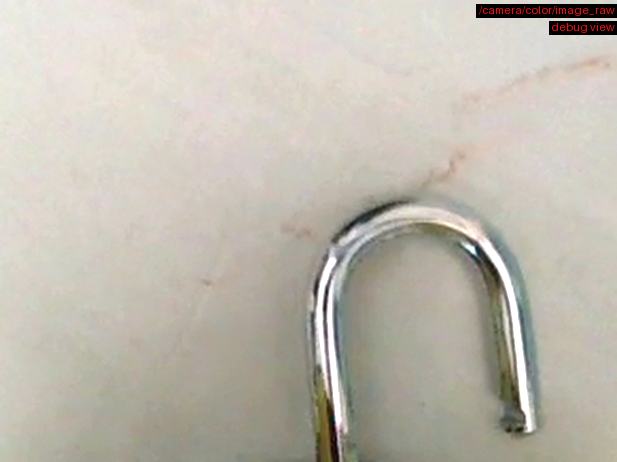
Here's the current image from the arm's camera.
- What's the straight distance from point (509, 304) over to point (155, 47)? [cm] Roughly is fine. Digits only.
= 5
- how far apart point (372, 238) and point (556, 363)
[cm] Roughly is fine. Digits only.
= 3
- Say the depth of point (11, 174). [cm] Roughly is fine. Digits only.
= 10
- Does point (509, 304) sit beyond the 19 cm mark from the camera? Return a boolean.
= False
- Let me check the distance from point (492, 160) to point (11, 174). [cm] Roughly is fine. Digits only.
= 6
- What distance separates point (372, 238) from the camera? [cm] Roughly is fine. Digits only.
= 10
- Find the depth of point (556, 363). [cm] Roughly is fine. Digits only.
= 10
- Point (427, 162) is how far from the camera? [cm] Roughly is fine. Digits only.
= 10
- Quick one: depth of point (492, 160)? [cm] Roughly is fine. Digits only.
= 10
